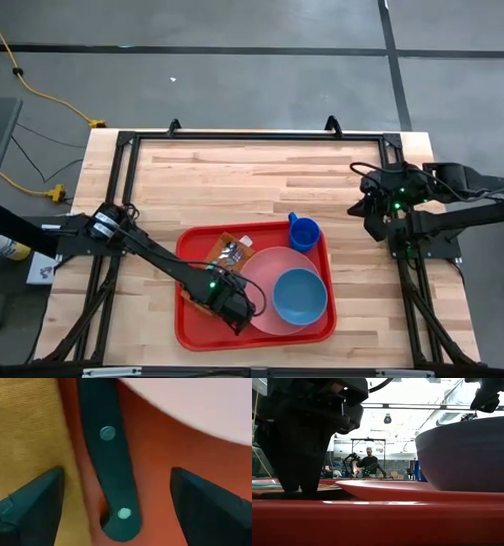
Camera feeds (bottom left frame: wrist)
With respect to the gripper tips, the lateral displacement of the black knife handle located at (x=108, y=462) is 0.6 cm to the left.
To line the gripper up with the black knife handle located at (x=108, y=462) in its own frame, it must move 0.7 cm up.
